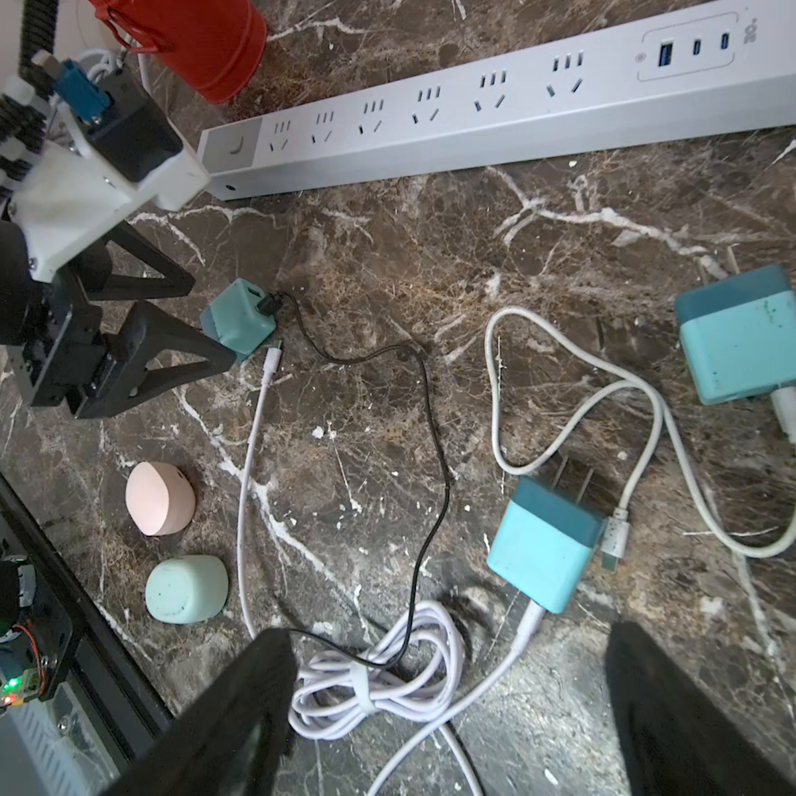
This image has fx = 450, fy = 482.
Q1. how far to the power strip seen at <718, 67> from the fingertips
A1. 244 mm.

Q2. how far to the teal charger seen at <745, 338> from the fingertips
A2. 162 mm.

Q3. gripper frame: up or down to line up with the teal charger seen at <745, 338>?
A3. Up.

